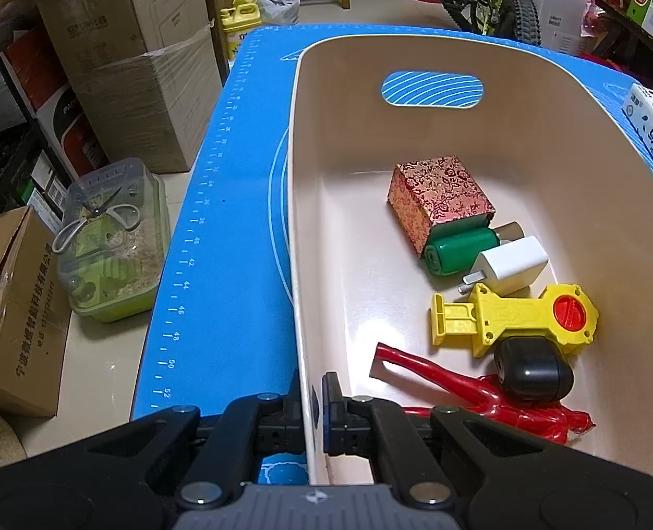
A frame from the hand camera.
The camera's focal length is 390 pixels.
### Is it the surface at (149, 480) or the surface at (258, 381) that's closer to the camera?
The surface at (149, 480).

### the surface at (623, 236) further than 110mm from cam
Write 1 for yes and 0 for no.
1

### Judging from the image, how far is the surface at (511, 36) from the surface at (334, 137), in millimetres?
Approximately 694mm.

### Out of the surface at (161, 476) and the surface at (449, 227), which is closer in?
The surface at (161, 476).

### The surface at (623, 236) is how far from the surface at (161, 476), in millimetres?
Approximately 267mm.

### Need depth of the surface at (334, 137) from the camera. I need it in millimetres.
Approximately 289mm.

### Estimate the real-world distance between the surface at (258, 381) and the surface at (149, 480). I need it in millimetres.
Approximately 170mm.

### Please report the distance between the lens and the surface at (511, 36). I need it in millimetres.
Approximately 680mm.

